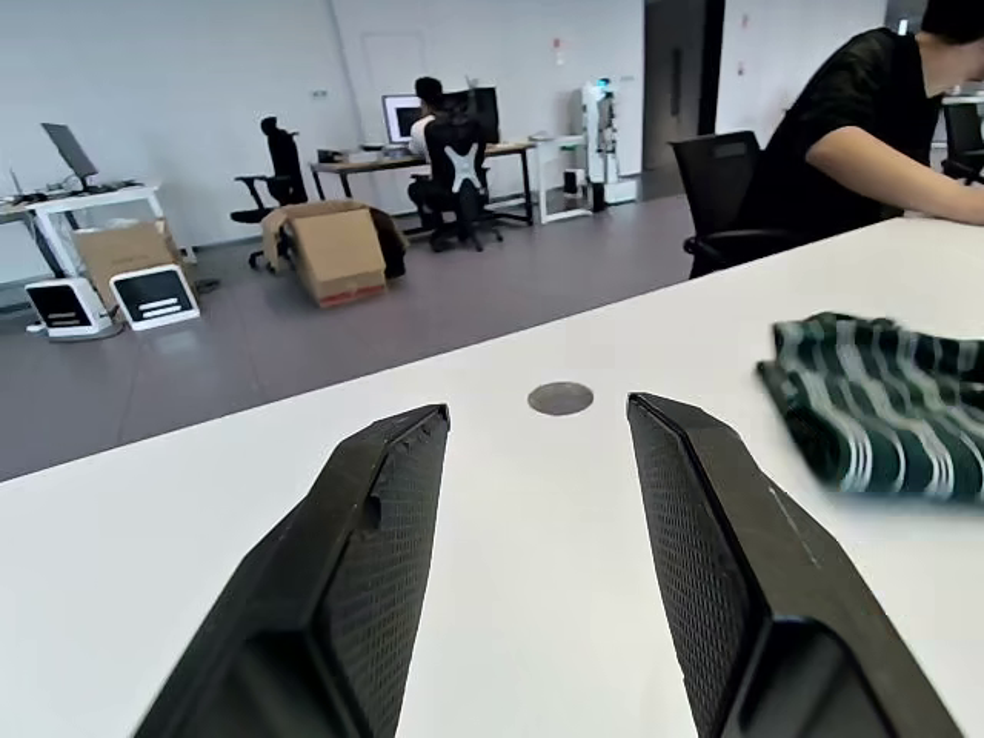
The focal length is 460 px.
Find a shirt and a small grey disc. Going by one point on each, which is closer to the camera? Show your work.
Shirt: at (878, 406), depth ≈ 31.7 cm
Small grey disc: at (561, 397), depth ≈ 40.9 cm
Compare the depths: 31.7 < 40.9
Closer to the camera: shirt
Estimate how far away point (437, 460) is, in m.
0.096
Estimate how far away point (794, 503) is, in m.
0.061
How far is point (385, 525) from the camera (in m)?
0.068
